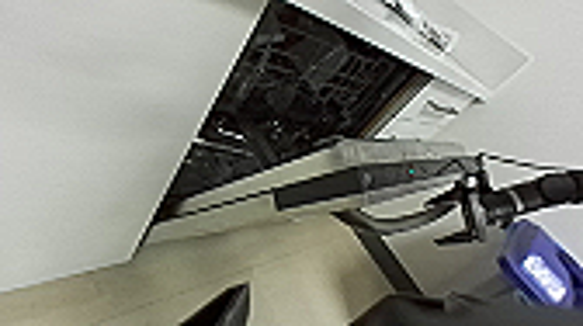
What's the depth of the spot at <511, 43> in this frame? Reply in plain English.
114.8 cm.
Measure the straight-line distance from the spot at <518, 74> to the spot at <320, 306>. Reply in plain English.
About 112.7 cm, straight-line.
Guess how far the spot at <497, 57> is from the lens. Reply in plain English.
I'd estimate 117.9 cm.
checking depth order, the spot at <154, 168> or the spot at <320, 306> nearer the camera? Reply in plain English.
It looks like the spot at <154, 168> is nearer.
